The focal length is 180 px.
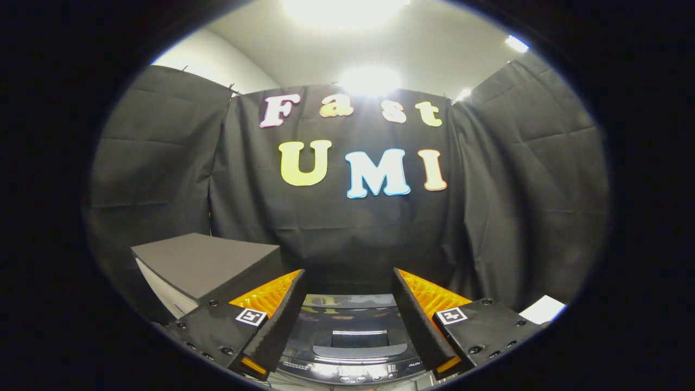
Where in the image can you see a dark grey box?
(204, 263)

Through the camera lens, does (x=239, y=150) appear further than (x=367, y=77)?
No

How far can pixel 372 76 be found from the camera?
1938mm

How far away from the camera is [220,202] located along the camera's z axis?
0.869 meters

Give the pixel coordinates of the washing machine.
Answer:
(350, 339)

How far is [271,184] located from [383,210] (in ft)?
2.187

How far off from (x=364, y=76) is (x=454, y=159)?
6.808 feet

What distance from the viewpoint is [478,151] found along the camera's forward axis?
0.880 metres

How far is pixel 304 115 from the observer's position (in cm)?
102.9

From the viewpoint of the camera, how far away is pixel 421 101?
1.096m

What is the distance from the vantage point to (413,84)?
198.2 centimetres

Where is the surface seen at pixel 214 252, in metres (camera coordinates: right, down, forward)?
(-0.326, 0.134, 0.310)

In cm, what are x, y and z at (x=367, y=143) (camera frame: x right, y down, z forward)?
(8.8, -40.4, 100.0)

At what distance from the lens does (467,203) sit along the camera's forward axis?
0.872 metres

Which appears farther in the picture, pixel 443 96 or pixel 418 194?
pixel 443 96

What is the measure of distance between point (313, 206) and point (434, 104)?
1273 millimetres

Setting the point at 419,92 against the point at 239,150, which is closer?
the point at 239,150

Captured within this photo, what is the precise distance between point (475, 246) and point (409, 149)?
0.758 meters

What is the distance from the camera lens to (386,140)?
1002 millimetres
